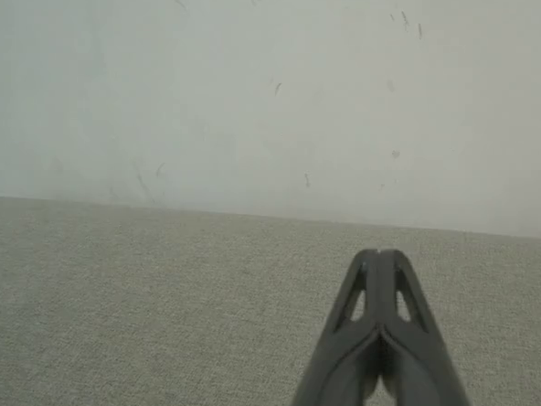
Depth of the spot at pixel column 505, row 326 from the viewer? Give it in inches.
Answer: 11.9 in
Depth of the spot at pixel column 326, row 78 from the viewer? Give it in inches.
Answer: 22.0 in
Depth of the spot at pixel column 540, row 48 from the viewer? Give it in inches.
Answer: 17.5 in
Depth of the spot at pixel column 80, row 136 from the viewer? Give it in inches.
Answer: 29.7 in
